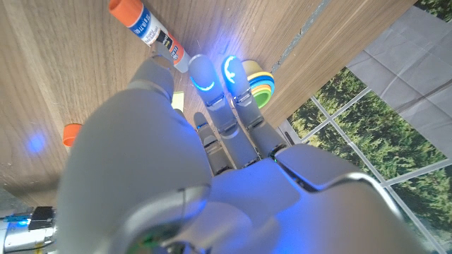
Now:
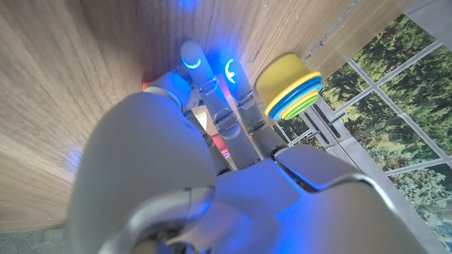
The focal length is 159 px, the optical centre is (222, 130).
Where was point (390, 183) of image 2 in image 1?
hidden
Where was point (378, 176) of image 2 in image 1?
hidden
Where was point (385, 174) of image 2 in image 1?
hidden
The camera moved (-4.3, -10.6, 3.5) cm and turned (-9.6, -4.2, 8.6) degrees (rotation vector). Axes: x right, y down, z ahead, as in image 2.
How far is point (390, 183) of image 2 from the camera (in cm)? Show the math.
Match in image 1: hidden, so can't triangulate
Estimated depth ≈ 42.4 cm
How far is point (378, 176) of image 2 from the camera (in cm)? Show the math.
Match in image 1: hidden, so can't triangulate
Estimated depth ≈ 44.0 cm
